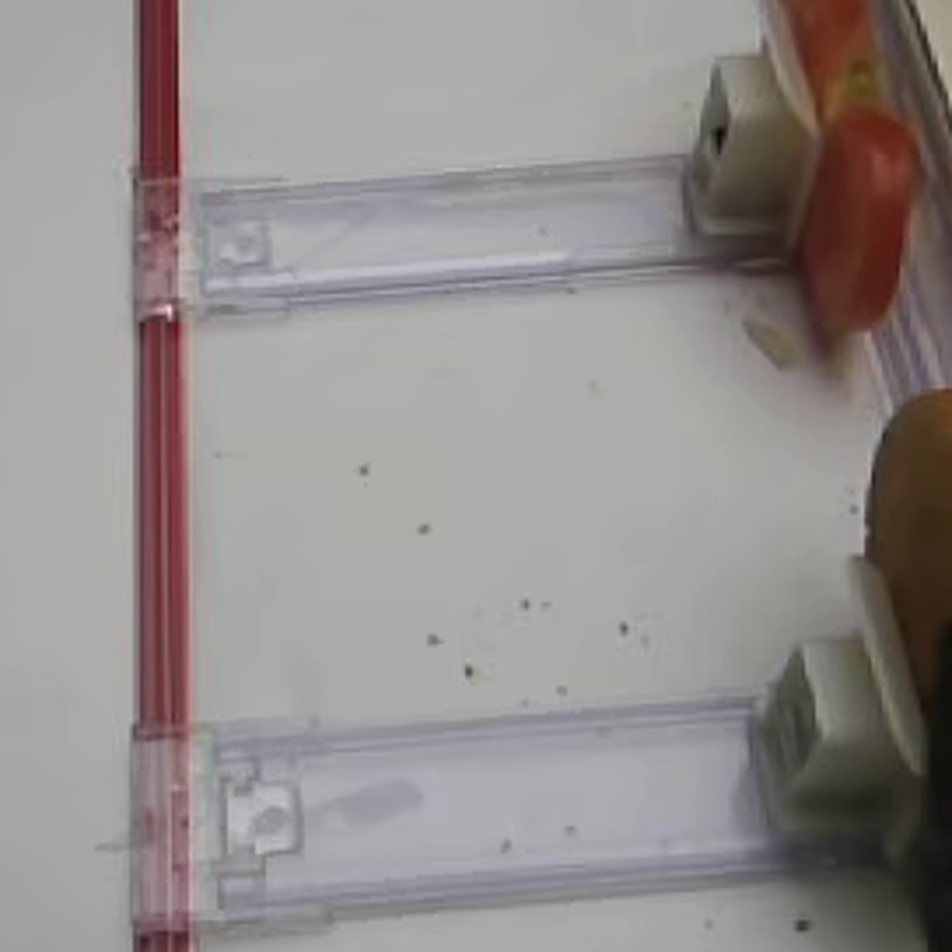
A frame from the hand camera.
What's the depth to the tomato slice located at <866, 169> (inches)?
About 13.5 inches
I'd like the real length of the tomato slice located at <866, 169>, please. Measure in inches.
About 1.9 inches
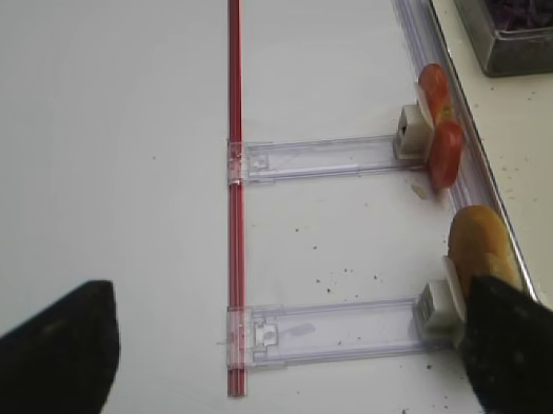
What's the depth to the tray located at <530, 118> (inches)?
About 16.5 inches
